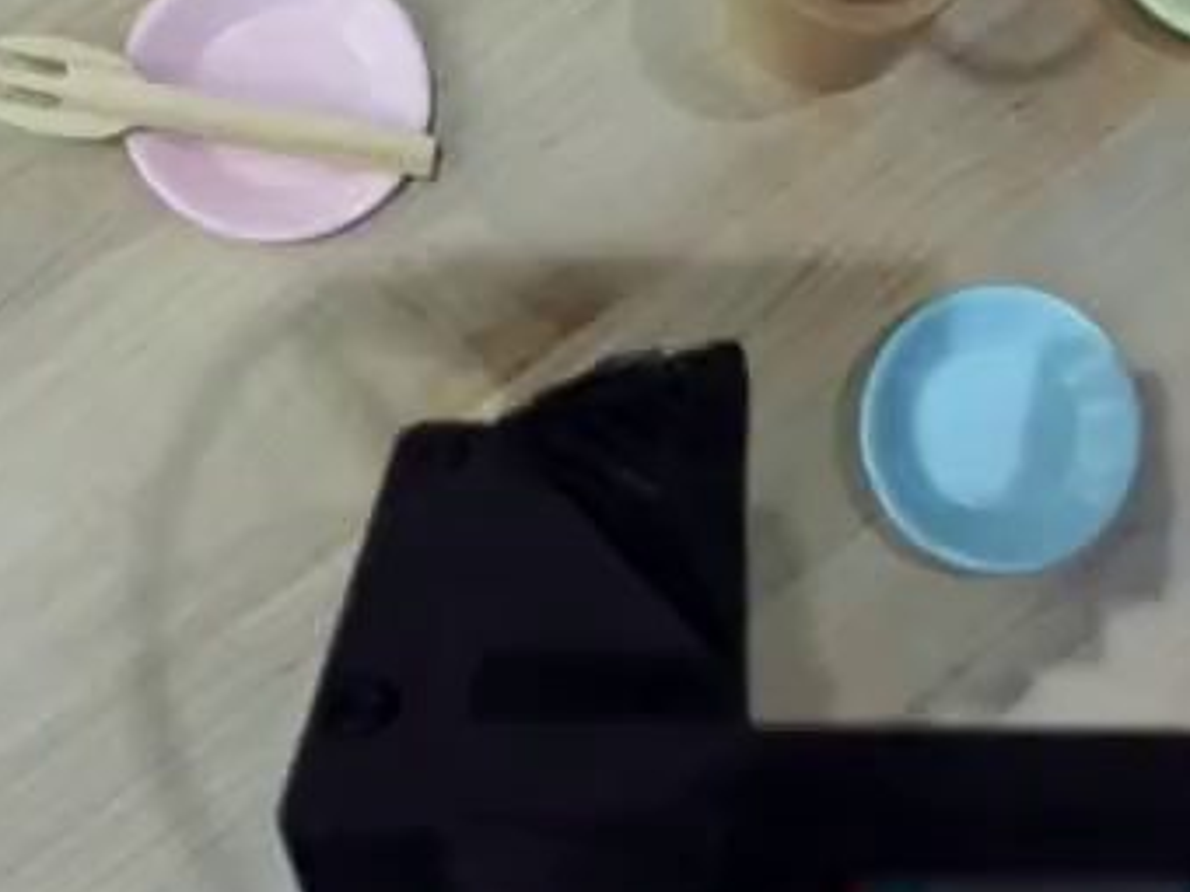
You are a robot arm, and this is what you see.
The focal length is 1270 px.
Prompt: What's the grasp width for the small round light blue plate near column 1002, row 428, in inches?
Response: 3.2in, roughly.

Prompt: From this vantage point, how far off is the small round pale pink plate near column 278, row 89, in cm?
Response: The camera is 34.1cm from the small round pale pink plate near column 278, row 89.

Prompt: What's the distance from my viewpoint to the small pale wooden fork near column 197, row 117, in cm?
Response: The small pale wooden fork near column 197, row 117 sits about 32.7cm away.

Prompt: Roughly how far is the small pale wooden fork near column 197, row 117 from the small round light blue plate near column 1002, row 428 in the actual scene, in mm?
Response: approx 230mm

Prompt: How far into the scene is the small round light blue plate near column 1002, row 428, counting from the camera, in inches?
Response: Maybe 14.1in.

